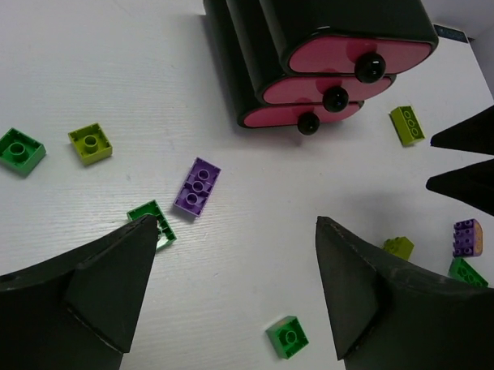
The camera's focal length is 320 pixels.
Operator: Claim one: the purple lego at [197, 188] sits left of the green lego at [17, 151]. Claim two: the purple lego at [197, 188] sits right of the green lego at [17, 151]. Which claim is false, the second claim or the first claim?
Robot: the first claim
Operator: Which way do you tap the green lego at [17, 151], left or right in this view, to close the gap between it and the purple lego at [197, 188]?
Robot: right
